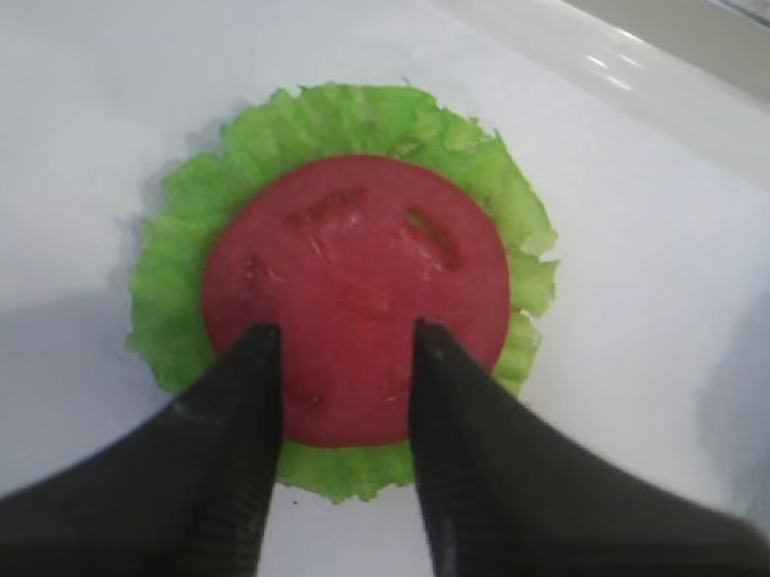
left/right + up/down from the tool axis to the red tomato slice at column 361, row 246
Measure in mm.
3 mm to the right; 6 mm up.

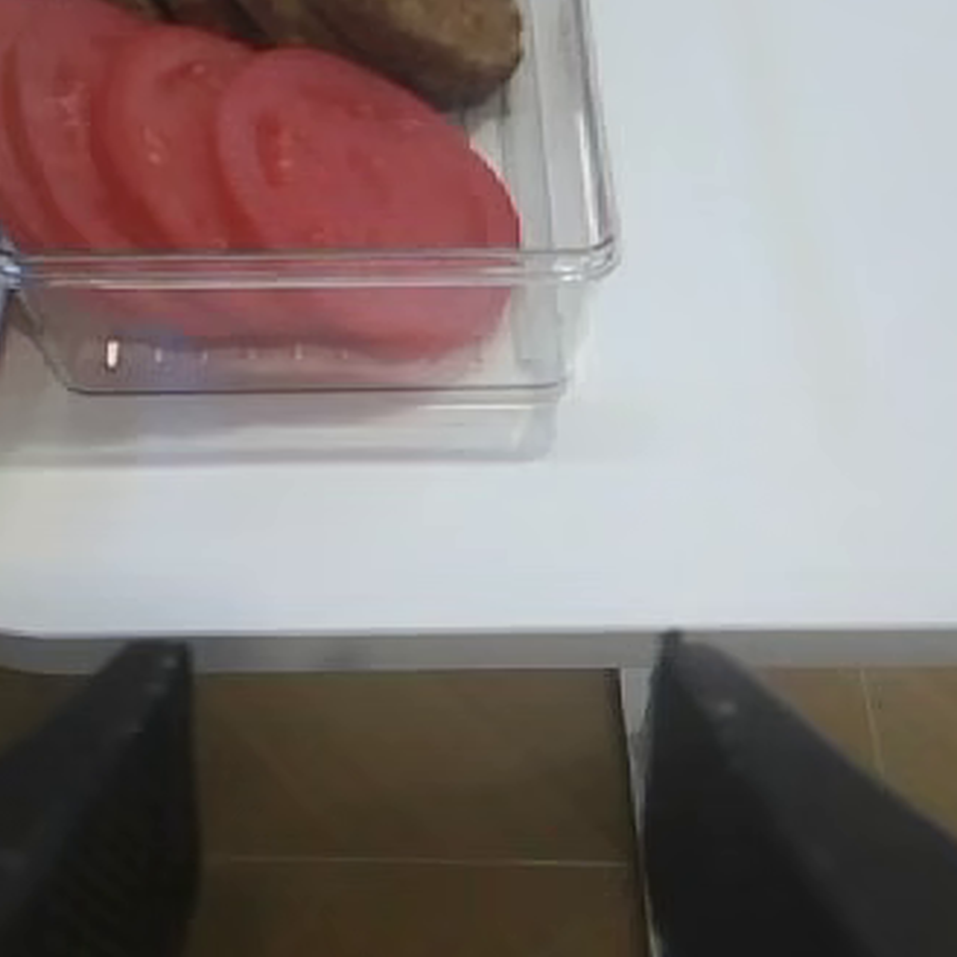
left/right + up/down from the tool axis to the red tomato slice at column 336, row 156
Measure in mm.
19 mm to the left; 10 mm up.

